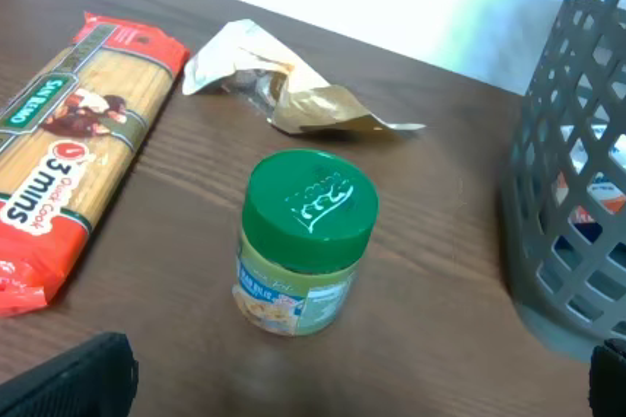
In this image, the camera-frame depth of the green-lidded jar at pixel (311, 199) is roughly 8.9 in.
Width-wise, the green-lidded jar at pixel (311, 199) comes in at 2.3 in.
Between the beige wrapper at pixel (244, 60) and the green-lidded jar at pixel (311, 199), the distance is 9.0 in.
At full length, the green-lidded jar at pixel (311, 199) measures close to 3.9 in.
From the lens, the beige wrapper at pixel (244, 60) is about 16.0 in away.
